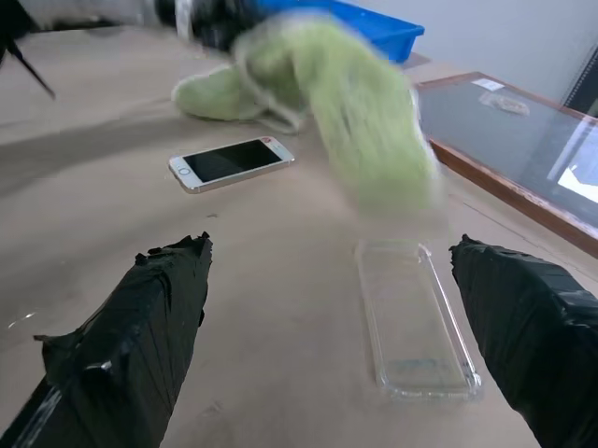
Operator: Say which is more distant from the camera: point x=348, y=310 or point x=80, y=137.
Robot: Point x=80, y=137.
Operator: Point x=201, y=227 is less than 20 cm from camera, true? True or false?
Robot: False.
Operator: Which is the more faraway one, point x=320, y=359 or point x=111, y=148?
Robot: Point x=111, y=148.
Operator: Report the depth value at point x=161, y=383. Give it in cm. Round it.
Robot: 7 cm.
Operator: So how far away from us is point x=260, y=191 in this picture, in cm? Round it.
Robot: 32 cm.
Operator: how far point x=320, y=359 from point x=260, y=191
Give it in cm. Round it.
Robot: 16 cm.
